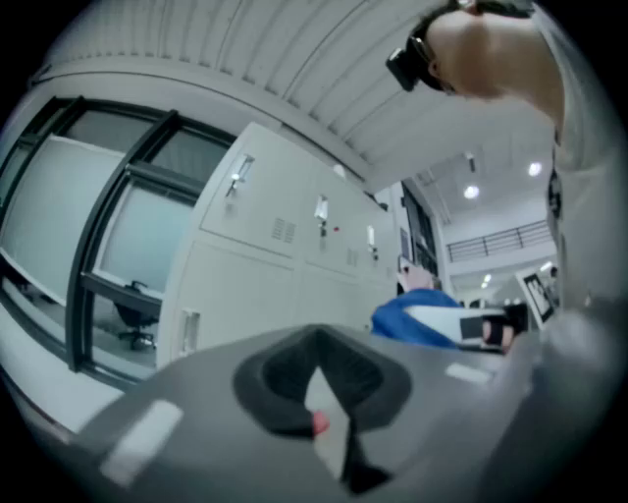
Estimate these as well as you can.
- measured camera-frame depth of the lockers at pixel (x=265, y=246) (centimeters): 38.0
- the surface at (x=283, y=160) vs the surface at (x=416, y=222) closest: surface at (x=283, y=160)
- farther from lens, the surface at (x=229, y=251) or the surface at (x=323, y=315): surface at (x=323, y=315)
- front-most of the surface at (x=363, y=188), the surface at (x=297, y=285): surface at (x=297, y=285)
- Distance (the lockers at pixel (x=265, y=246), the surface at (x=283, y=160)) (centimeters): 31.9
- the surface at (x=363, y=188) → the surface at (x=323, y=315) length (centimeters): 160.6
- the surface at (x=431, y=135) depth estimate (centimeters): 97.8
